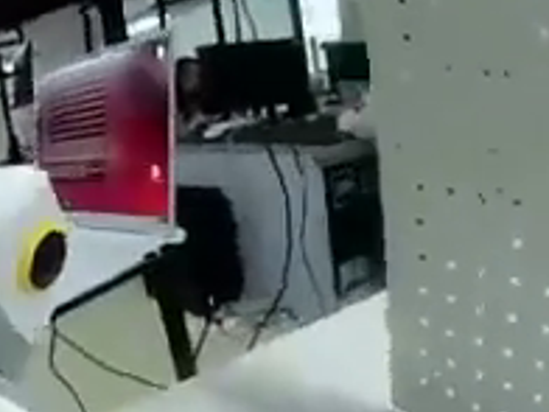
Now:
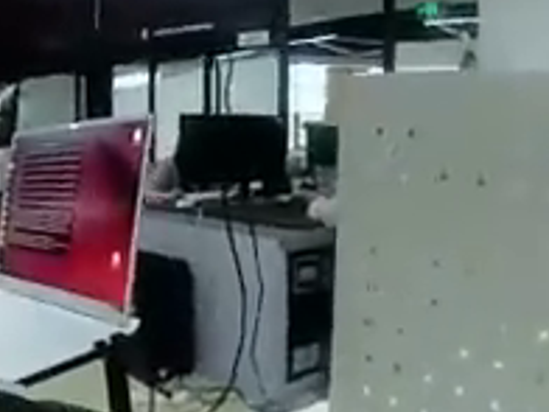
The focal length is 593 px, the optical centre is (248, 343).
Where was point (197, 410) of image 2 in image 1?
[248, 333]
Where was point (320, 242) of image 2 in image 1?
[354, 155]
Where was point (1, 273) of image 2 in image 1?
hidden
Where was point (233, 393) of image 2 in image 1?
[282, 313]
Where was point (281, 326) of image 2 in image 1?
[324, 242]
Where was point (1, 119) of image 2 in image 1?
[16, 77]
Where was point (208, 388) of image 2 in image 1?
[257, 311]
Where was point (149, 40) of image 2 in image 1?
out of view
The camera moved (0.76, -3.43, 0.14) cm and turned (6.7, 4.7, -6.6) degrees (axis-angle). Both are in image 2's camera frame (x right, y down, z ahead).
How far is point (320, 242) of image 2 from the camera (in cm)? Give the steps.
Match in image 1: (354, 155)
Lens distortion: too large to triangulate
Depth by eye ≈ 231.1 cm
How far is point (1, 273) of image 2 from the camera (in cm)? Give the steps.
Match in image 1: hidden, so can't triangulate
Depth by eye ≈ 86.2 cm
